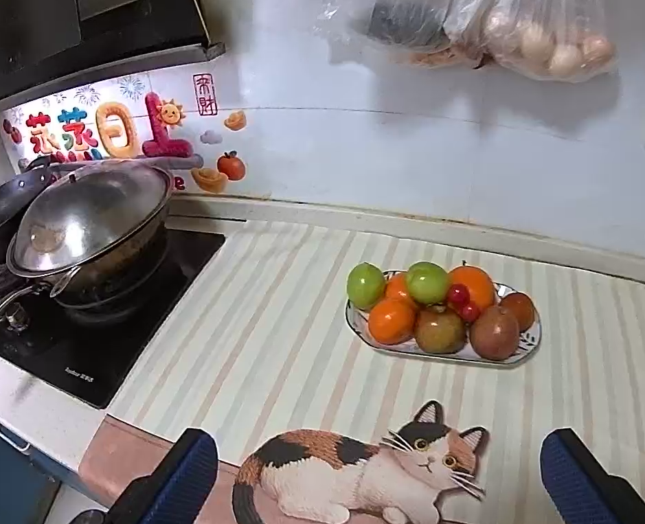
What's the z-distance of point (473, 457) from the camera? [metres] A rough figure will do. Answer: The depth of point (473, 457) is 0.42 metres.
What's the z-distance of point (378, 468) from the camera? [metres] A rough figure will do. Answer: The depth of point (378, 468) is 0.42 metres.
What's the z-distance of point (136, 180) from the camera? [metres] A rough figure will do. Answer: The depth of point (136, 180) is 0.66 metres.
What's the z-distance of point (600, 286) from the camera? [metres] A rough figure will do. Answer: The depth of point (600, 286) is 0.61 metres.
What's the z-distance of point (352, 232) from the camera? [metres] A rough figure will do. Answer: The depth of point (352, 232) is 0.77 metres.
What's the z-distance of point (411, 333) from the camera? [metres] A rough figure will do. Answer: The depth of point (411, 333) is 0.53 metres.
